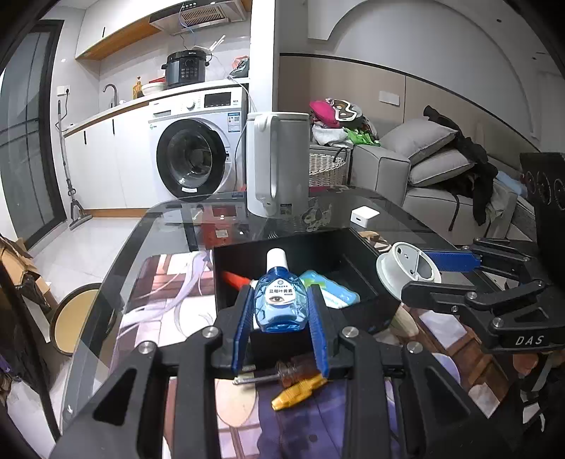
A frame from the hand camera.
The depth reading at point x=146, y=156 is 1.2 m.
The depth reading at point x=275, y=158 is 0.4 m.
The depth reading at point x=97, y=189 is 1.3 m.
